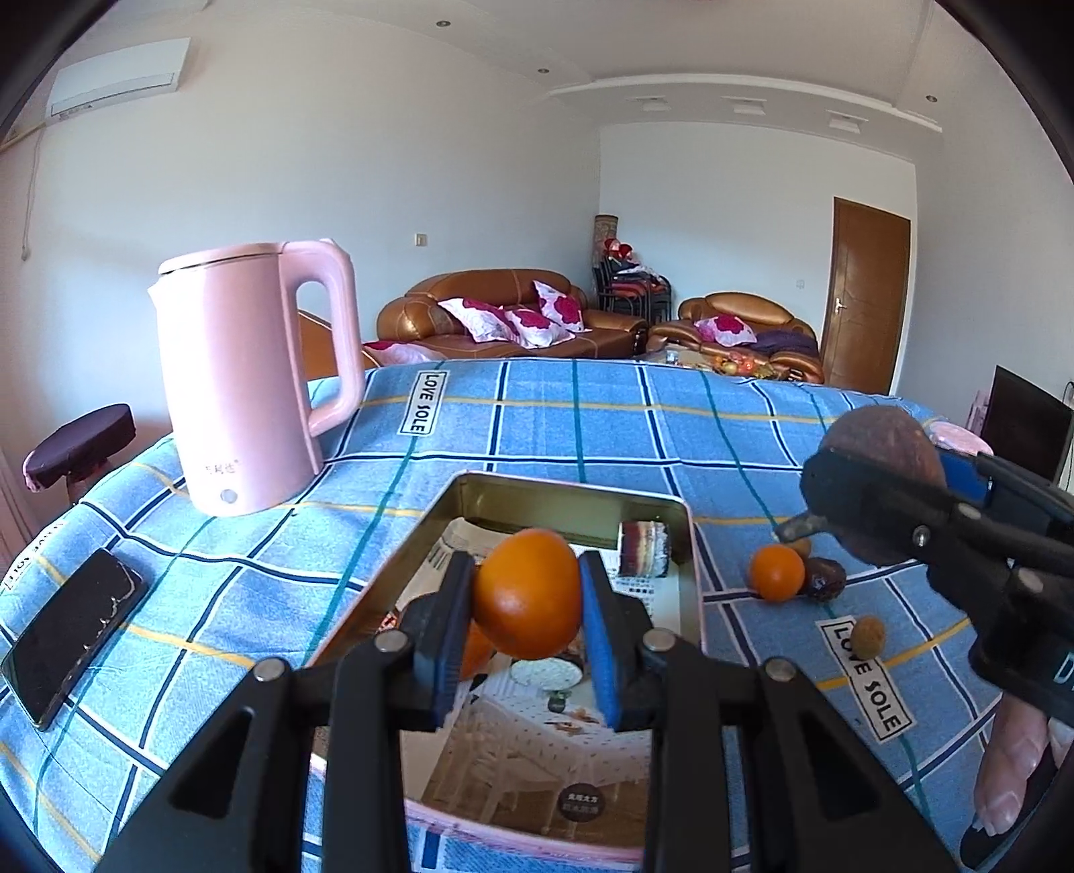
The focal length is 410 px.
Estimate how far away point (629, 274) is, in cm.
359.5
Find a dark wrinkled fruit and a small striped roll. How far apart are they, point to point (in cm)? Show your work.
Dark wrinkled fruit: at (824, 581), depth ≈ 19.8 cm
Small striped roll: at (645, 548), depth ≈ 22.0 cm
Gap in the image plane ≈ 12.3 cm
Depth gap = 22.0 - 19.8 = 2.2 cm
Distance = √(gap in the image plane² + depth gap²) = √(12.3² + 2.2²) = 12.5 cm
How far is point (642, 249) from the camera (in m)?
3.85
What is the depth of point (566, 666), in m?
0.15
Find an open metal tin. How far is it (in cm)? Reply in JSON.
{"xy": [685, 511], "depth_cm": 22.5}
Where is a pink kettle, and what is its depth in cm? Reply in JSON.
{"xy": [252, 377], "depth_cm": 26.1}
